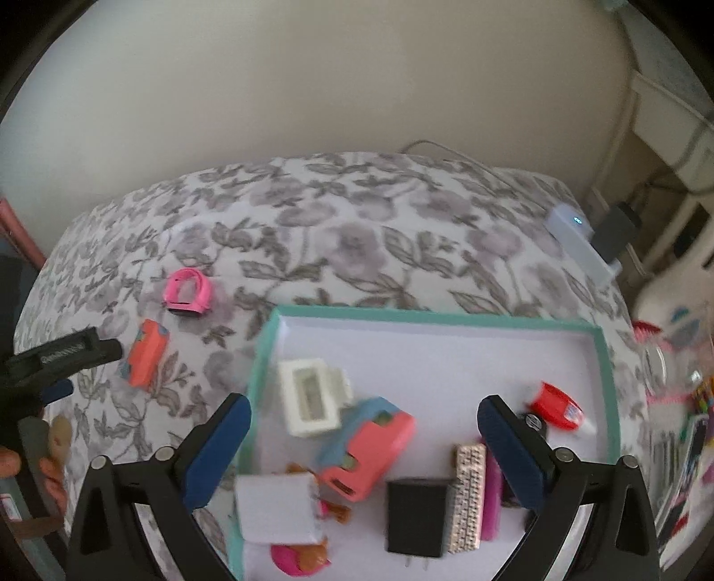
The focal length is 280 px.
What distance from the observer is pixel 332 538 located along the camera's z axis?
0.147 m

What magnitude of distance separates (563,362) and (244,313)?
303mm

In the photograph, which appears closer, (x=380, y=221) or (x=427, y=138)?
(x=380, y=221)

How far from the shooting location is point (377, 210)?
11.90 inches

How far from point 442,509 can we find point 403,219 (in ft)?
0.907

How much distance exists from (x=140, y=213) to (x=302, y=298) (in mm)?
424

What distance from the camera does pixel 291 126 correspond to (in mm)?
367

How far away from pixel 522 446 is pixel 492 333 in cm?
15.9

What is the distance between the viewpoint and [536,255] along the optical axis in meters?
0.265

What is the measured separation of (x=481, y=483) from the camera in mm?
148

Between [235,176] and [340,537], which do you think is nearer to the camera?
[340,537]

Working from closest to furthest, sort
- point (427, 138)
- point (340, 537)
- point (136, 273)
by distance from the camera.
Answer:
point (340, 537) < point (136, 273) < point (427, 138)

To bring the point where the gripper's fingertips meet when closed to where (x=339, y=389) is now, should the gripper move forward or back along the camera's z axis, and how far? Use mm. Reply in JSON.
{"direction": "forward", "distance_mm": 47}

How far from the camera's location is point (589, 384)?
0.615 ft

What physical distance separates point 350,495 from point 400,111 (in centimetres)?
47.3

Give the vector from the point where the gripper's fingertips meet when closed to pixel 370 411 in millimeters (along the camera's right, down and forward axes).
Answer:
(4, 28, 47)

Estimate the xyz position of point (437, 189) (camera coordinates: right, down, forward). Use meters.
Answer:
(0.098, -0.161, 0.320)

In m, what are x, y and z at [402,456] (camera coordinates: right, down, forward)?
(0.029, 0.101, 0.177)

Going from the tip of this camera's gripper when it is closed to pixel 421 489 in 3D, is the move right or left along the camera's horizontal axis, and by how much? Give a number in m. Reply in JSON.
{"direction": "right", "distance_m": 0.034}

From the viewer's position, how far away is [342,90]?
31.5 centimetres

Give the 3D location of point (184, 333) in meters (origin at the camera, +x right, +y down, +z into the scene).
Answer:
(-0.180, 0.019, 0.238)

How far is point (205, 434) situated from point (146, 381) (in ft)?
0.676

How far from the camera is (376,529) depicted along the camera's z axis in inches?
5.90

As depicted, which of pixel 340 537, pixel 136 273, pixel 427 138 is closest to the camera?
pixel 340 537

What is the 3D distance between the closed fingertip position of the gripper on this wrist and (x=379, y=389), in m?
0.077

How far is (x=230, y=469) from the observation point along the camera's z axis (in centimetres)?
17.5

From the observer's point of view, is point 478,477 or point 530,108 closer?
point 478,477
